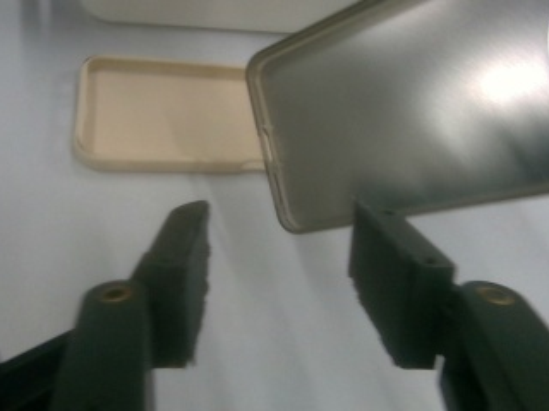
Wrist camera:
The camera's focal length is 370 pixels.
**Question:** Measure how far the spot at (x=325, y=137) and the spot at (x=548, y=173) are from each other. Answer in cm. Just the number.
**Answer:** 7.6

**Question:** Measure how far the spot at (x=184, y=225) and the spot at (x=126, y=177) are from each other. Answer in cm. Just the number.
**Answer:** 12.1

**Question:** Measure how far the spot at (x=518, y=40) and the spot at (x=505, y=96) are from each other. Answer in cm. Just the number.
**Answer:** 1.8

